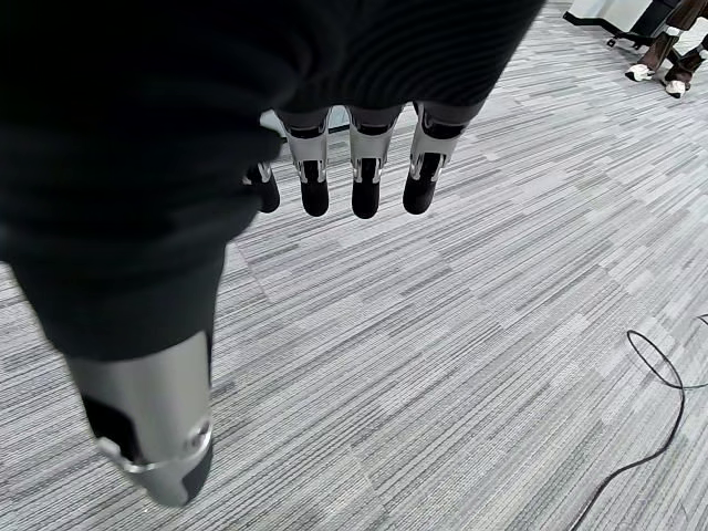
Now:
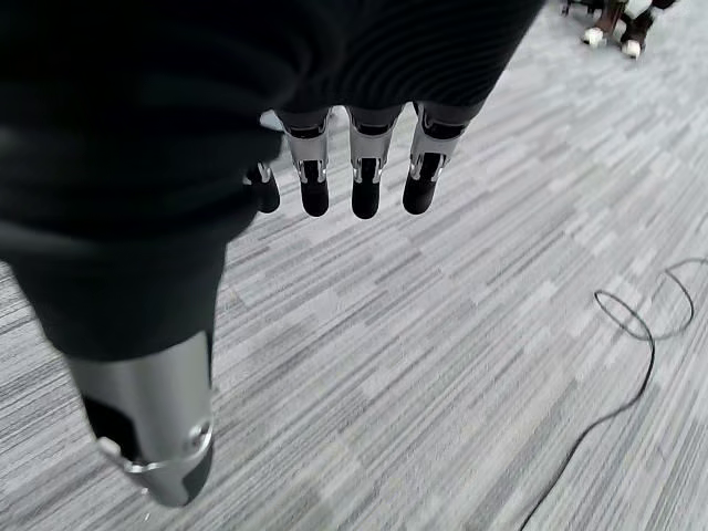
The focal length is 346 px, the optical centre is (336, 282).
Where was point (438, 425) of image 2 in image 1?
[456, 451]
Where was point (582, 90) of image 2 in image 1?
[624, 123]
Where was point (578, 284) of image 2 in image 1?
[610, 321]
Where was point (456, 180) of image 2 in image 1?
[491, 199]
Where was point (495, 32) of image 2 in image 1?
on the gripper
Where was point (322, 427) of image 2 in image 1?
[335, 438]
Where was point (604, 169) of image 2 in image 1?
[642, 206]
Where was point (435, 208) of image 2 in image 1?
[467, 225]
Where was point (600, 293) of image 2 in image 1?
[632, 333]
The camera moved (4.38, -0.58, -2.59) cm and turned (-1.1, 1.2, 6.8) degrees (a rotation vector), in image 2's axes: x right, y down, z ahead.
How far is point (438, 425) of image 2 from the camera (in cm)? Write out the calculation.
Match in image 1: (456, 451)
Lens distortion: small
Without the rotation = (456, 451) rotated by (1.1, -1.2, -6.8) degrees = (465, 427)
Disparity in x = 465 − 438 = 27 px
Pixels from centre = 465 − 336 = 129 px
Depth = (focal length × move right − pixels from centre × move ahead) ÷ disparity = (346 × 4.38 − 129 × (-2.59)) ÷ 27 = (1515.48 − (-334.11)) ÷ 27 = 1849.59 ÷ 27 = 68.5 cm
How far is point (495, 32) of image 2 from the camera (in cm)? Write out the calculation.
Match in image 1: it moves with the camera, so can't triangulate
Depth by eye ≈ 7.6 cm
